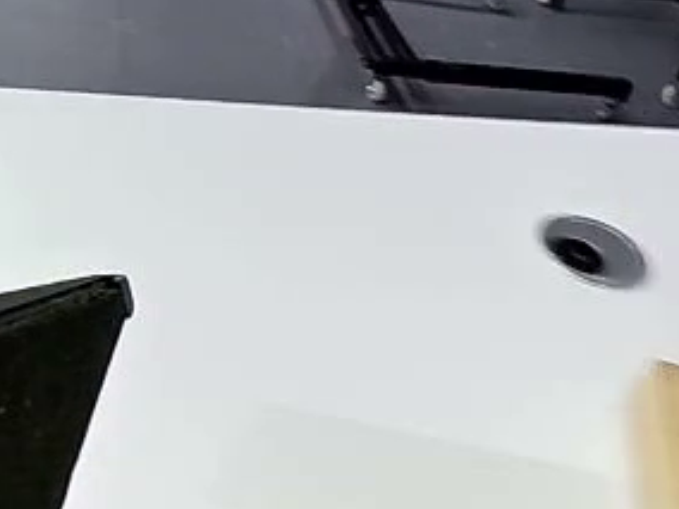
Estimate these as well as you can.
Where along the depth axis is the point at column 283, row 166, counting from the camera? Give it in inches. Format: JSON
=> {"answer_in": 14.5}
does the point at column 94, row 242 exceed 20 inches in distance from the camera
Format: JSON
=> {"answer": false}
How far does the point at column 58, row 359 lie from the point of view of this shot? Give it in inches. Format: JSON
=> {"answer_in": 3.5}
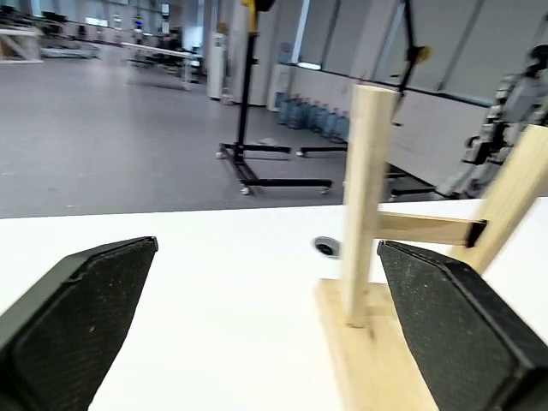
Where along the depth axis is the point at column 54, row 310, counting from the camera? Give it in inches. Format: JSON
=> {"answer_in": 2.2}
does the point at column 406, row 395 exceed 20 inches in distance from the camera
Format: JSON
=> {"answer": false}
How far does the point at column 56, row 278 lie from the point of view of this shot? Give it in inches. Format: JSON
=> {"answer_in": 2.4}
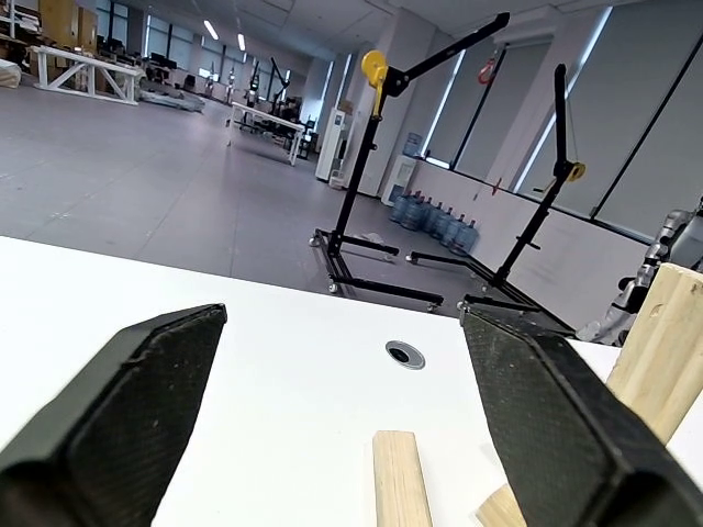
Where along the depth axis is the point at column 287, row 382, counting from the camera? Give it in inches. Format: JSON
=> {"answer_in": 13.4}
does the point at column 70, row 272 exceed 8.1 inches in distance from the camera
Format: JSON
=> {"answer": true}
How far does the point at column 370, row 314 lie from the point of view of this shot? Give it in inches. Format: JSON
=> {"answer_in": 20.6}
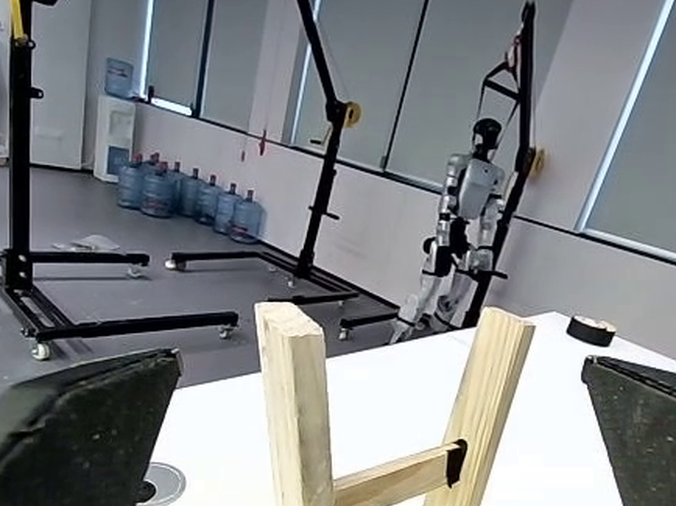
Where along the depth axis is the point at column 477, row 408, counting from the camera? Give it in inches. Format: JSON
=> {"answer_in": 9.4}
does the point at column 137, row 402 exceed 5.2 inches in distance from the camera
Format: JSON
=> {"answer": false}
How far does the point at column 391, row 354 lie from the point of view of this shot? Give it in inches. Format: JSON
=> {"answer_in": 30.3}
